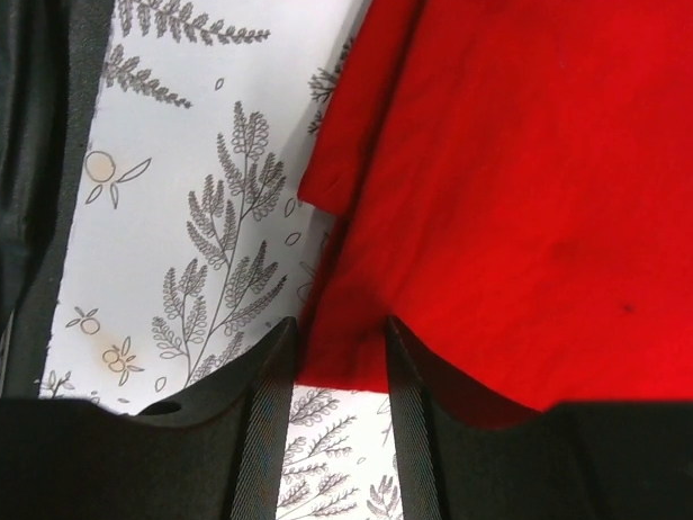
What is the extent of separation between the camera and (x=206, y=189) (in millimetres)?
130

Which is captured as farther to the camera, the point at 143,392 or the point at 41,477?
the point at 143,392

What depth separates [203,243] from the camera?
0.136 metres

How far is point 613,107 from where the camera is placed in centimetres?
13.4

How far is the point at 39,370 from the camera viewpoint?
14.3cm

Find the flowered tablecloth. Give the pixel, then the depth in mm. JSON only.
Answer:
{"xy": [186, 218], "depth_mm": 132}

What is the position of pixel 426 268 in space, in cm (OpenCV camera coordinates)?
(2.5, 0.3, 14.1)

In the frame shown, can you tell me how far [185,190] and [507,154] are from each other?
97mm

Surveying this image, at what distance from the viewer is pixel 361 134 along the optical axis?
4.88 inches

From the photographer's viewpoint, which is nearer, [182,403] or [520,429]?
[520,429]

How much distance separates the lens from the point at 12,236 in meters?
0.126

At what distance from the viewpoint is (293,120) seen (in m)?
0.127

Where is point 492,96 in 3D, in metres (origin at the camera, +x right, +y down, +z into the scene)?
(0.042, -0.047, 0.127)

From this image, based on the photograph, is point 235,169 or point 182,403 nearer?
point 182,403

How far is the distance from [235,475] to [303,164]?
0.091 m

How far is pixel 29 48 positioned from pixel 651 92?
0.174 metres

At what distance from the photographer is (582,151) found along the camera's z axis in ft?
0.451
